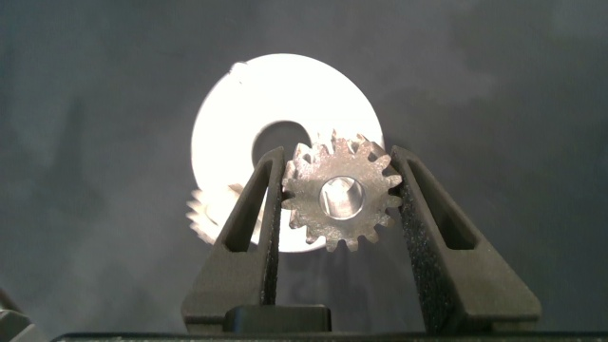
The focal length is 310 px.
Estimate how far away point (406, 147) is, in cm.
21.1
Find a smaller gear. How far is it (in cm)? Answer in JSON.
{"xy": [339, 201], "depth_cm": 11.2}
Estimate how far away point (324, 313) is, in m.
0.061
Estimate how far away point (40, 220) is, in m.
0.280
